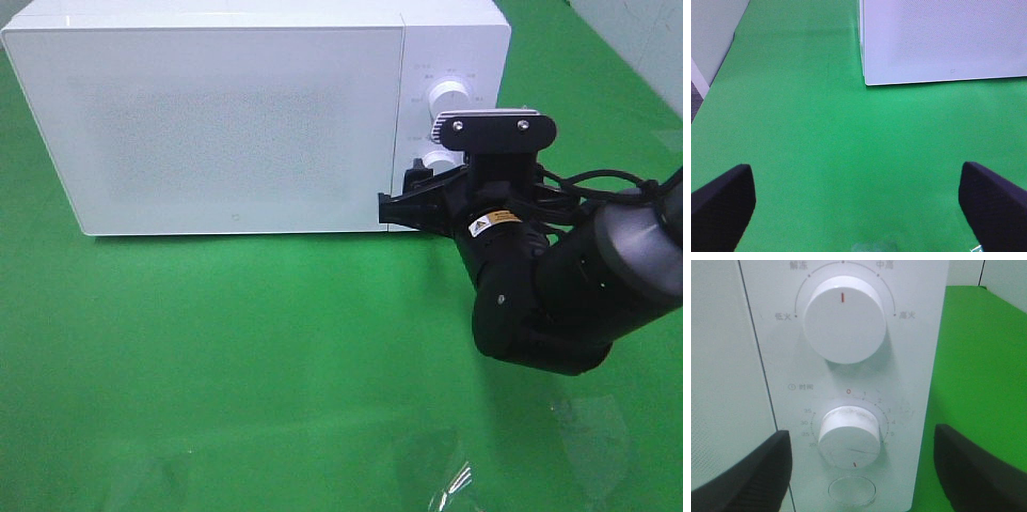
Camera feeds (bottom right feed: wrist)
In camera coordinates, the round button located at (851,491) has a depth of 20.6 cm.
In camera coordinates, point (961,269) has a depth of 84.1 cm.
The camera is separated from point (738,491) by 8.0 cm.
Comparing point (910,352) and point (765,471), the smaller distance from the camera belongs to point (765,471).
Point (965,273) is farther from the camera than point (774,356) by 69.7 cm.
